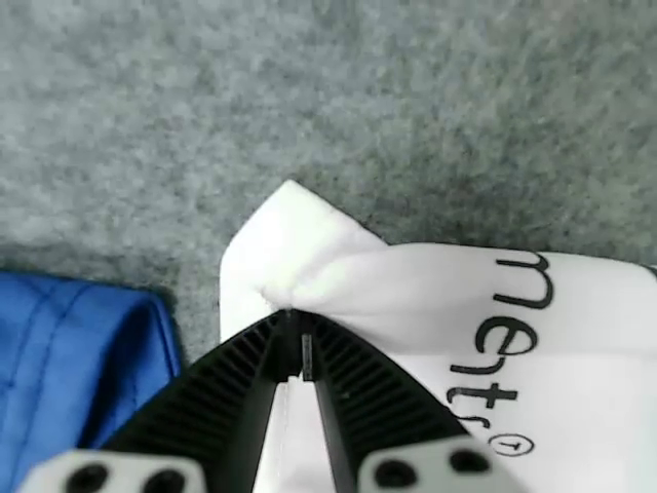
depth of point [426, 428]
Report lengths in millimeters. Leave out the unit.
84
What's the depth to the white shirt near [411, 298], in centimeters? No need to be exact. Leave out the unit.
11
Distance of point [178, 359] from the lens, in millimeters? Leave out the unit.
119
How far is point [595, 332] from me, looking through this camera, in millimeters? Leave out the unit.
116
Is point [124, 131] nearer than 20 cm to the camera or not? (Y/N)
Y
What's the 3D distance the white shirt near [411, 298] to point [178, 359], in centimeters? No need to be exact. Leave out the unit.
6
